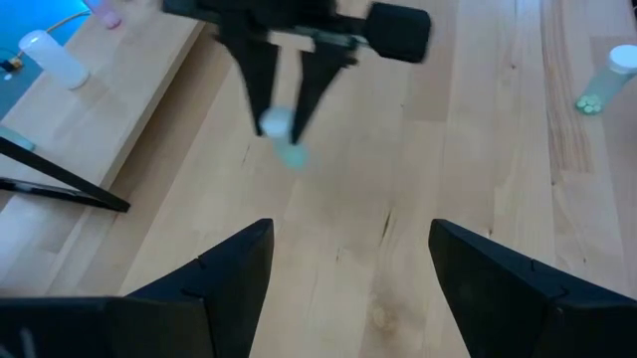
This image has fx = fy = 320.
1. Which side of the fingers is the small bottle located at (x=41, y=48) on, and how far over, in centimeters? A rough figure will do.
Just about 33 cm left.
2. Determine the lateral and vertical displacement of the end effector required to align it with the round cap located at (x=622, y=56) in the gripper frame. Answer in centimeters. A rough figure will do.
You'd move 24 cm right and 6 cm up.
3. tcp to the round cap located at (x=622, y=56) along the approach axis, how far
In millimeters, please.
About 190 mm, forward only.
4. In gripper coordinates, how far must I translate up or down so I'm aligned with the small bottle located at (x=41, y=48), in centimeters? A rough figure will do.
Move the gripper 7 cm up.
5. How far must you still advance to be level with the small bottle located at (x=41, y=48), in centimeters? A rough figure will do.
About 29 cm.
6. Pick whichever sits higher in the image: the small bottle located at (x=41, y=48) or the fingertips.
The small bottle located at (x=41, y=48) is higher in the image.
